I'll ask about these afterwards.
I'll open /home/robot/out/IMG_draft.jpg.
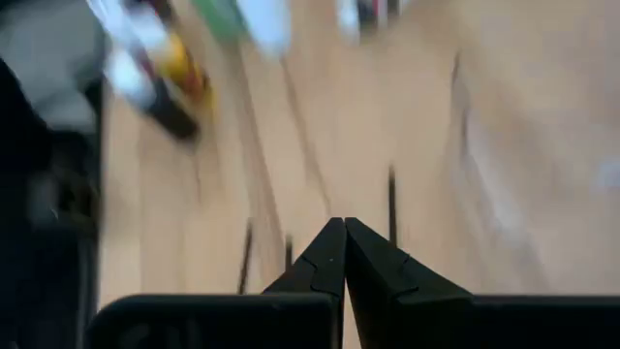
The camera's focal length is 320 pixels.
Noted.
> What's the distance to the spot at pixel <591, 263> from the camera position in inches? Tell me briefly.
I'd say 8.5 inches.
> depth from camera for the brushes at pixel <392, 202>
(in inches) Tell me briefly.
About 10.5 inches from the camera.
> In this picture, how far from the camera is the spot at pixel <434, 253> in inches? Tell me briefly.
About 9.6 inches.
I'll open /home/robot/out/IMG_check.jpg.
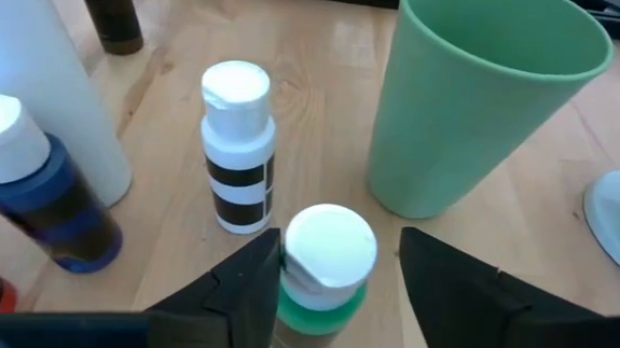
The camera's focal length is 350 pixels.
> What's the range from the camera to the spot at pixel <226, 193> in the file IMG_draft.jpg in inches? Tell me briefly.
The camera is 12.0 inches from the spot at pixel <226, 193> in the file IMG_draft.jpg.
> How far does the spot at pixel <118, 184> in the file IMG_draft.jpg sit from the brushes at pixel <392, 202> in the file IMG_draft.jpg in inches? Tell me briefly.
Looks like 11.4 inches.
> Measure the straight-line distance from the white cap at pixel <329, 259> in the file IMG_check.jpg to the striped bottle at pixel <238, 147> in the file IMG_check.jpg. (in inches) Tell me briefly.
I get 2.9 inches.
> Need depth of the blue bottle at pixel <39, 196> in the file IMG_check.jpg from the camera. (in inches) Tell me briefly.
That's 5.1 inches.
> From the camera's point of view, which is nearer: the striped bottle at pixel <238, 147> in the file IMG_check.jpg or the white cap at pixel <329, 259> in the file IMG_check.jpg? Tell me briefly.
It's the white cap.
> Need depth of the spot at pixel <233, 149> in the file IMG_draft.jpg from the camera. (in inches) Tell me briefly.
I'd say 12.8 inches.
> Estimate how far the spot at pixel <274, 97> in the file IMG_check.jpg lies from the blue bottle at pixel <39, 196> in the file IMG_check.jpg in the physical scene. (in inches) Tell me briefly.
I get 7.2 inches.
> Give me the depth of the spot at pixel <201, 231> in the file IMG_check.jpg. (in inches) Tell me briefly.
8.0 inches, roughly.
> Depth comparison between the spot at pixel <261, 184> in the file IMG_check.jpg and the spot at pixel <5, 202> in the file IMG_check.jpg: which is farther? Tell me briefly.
Probably the spot at pixel <261, 184> in the file IMG_check.jpg.
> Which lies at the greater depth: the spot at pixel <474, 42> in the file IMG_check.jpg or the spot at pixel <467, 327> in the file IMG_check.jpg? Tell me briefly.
Probably the spot at pixel <474, 42> in the file IMG_check.jpg.
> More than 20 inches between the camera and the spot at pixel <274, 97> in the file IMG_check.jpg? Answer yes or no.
no
